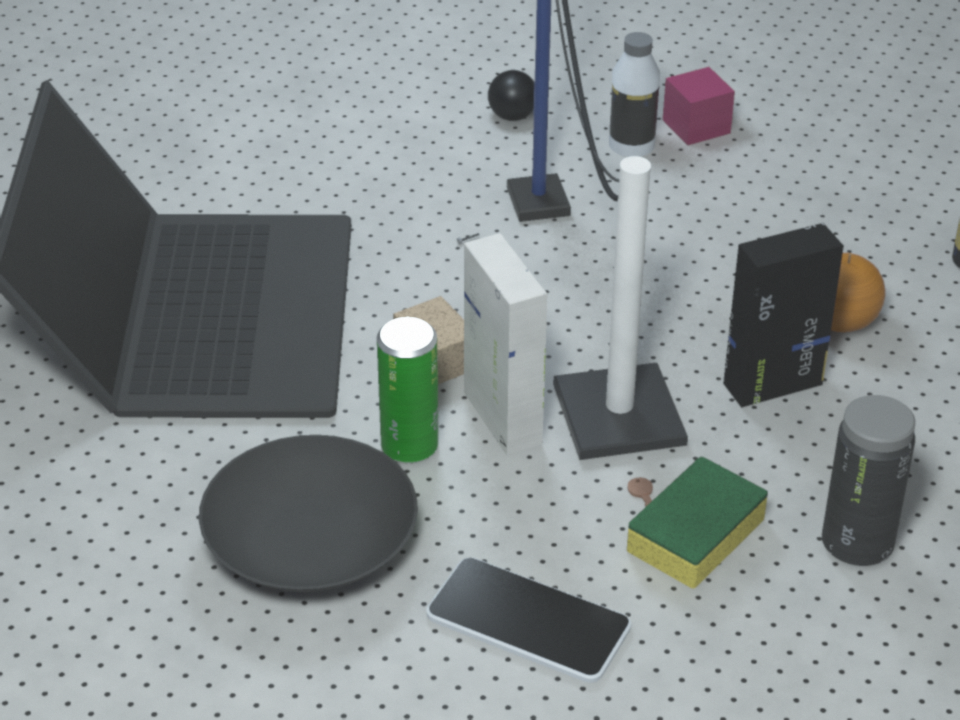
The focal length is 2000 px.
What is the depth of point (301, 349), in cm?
191.8
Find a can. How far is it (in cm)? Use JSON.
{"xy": [408, 389], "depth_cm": 175.3}
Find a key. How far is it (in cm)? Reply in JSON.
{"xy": [641, 489], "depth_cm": 178.6}
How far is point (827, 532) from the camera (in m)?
1.717
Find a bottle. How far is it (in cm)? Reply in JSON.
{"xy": [634, 98], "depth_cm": 213.7}
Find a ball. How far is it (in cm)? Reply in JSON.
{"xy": [511, 95], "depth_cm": 219.8}
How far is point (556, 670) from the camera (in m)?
1.629
